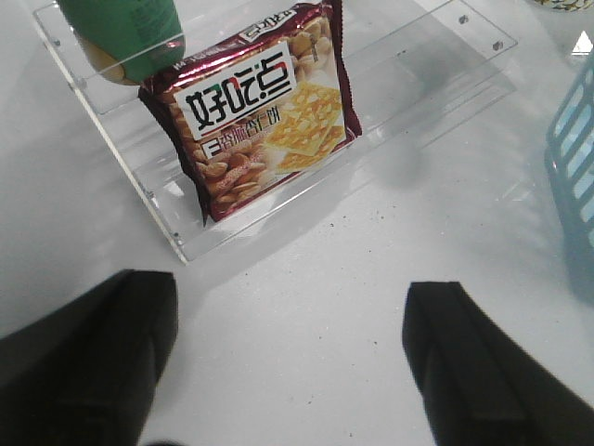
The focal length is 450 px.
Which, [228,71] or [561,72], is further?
[561,72]

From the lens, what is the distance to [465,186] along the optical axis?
37.5cm

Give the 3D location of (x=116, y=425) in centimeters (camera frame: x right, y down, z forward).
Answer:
(-2.9, 3.6, 7.4)

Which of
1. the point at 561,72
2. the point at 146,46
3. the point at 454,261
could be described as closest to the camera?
the point at 146,46

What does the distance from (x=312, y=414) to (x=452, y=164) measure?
226mm

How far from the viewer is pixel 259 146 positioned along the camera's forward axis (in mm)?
320

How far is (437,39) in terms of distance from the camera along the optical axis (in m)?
0.457

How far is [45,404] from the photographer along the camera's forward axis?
0.227 feet

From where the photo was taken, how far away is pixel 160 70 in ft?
0.930

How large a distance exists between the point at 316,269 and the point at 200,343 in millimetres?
97

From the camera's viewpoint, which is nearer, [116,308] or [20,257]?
[116,308]

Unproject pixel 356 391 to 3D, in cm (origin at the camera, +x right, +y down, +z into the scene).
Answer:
(3.9, 12.4, 30.0)

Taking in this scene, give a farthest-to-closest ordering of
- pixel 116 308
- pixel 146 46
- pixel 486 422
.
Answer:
pixel 146 46 → pixel 116 308 → pixel 486 422

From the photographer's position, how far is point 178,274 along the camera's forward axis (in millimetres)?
342

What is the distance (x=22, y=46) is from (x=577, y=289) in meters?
0.544

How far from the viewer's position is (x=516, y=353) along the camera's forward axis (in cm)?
8.4

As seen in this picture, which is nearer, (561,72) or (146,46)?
(146,46)

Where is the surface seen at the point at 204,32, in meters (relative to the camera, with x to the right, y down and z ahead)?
(-0.095, -0.173, 0.469)

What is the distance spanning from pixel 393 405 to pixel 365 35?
34.3cm

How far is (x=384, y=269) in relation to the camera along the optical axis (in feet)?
1.116

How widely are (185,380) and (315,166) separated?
0.189m

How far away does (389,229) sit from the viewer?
0.356 metres

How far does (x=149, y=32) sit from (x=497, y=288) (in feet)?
0.950
